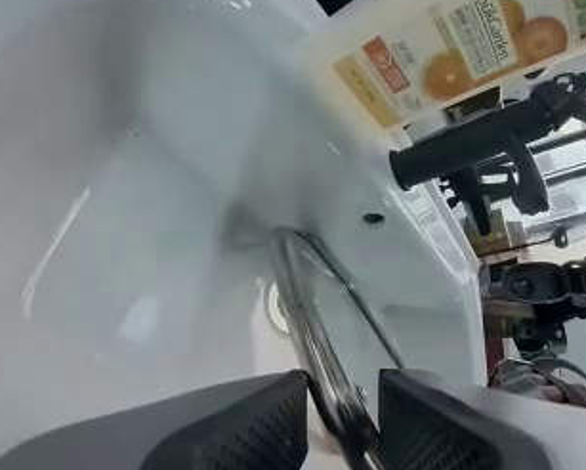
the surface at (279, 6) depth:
182 millimeters.
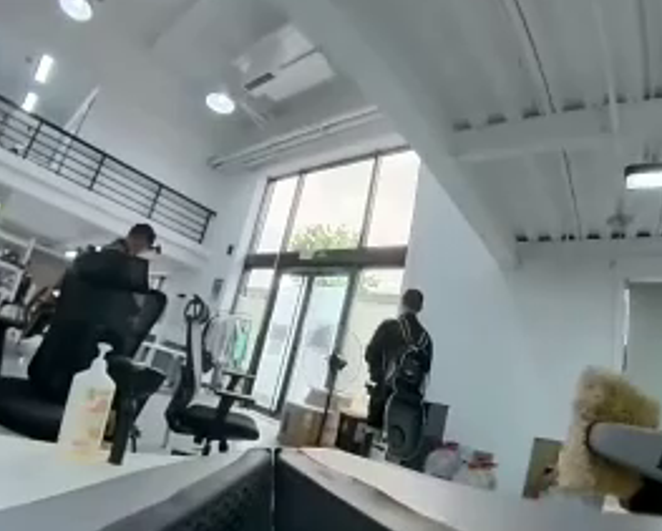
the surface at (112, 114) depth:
5289 millimeters.
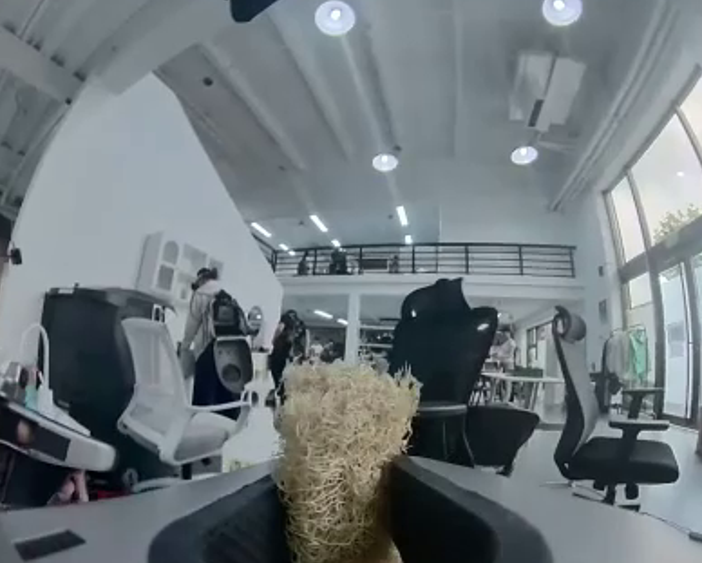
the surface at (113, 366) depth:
1020 millimeters.
